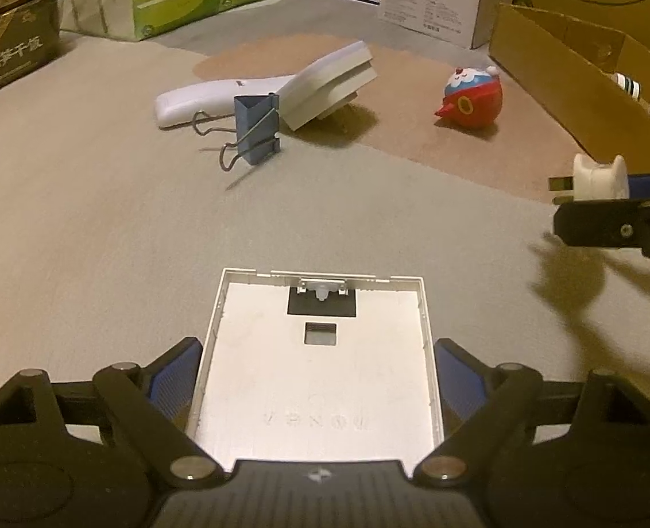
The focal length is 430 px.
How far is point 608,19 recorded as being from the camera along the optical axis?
1.308ft

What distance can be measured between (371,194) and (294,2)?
43.3 cm

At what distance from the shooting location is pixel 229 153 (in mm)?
262

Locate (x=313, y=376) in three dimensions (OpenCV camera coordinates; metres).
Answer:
(-0.004, 0.040, 0.150)

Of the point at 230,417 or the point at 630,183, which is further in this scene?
the point at 630,183

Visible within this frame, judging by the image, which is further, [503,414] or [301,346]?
[301,346]

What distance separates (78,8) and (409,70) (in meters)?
0.435

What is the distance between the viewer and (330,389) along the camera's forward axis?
14.7 centimetres

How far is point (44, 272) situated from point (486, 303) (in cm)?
22.2

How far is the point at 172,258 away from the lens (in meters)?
0.201

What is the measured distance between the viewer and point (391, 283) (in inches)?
6.88

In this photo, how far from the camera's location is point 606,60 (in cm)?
42.2

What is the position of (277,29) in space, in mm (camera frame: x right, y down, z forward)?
(-54, -266, 435)

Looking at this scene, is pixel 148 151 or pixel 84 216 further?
pixel 148 151

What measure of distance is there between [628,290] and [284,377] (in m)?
0.194

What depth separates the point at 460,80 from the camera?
0.277 m

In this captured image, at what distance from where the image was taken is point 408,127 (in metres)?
0.294
